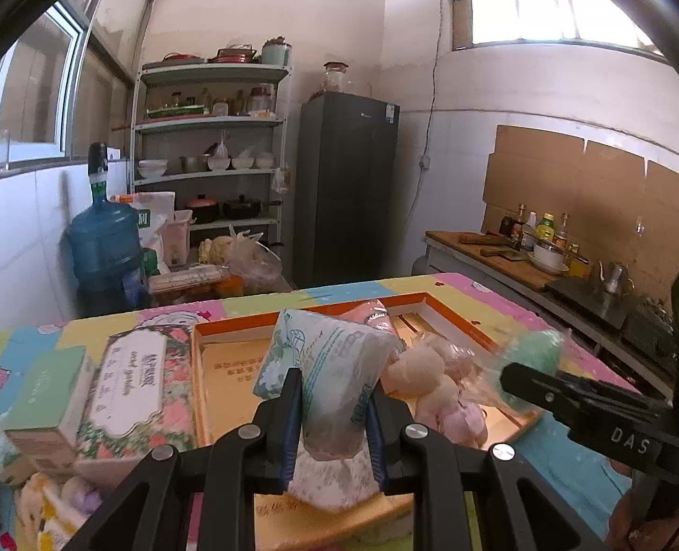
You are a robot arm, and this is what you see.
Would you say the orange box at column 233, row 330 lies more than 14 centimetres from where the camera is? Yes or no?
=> yes
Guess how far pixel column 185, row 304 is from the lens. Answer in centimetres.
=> approx. 36.2 centimetres
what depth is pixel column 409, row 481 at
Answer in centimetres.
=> approx. 6.0 centimetres
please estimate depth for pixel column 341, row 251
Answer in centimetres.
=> approx. 199.3 centimetres
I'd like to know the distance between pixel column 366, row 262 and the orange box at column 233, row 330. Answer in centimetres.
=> approx. 187.2 centimetres
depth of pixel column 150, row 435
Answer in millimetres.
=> approx. 116 millimetres
